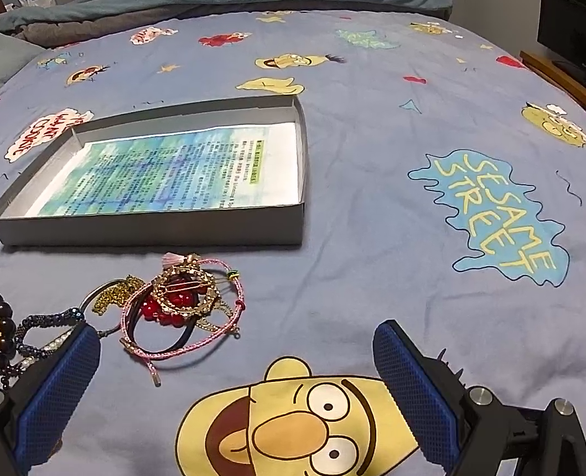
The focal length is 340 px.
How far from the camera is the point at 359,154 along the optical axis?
1.047ft

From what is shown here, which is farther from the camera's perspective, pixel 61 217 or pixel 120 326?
pixel 61 217

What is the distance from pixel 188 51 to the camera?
0.657 m

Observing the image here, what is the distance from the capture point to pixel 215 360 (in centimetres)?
17.7

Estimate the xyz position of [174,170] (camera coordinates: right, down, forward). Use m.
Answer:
(-0.115, -0.066, 0.315)

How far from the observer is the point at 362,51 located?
59.2 cm

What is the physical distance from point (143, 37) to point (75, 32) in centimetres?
40.9

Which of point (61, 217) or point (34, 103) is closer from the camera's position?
point (61, 217)

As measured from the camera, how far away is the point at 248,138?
0.350 m

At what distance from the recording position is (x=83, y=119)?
0.435 metres

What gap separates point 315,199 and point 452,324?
14.3 centimetres

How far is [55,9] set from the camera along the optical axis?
0.874m

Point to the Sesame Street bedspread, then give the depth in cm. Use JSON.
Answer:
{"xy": [498, 213], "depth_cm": 26.1}

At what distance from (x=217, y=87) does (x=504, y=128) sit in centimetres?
41.4

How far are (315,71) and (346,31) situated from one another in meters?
0.325

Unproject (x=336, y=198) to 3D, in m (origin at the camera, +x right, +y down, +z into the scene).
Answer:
(0.035, -0.031, 0.274)

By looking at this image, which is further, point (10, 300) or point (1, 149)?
point (1, 149)

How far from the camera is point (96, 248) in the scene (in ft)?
0.789
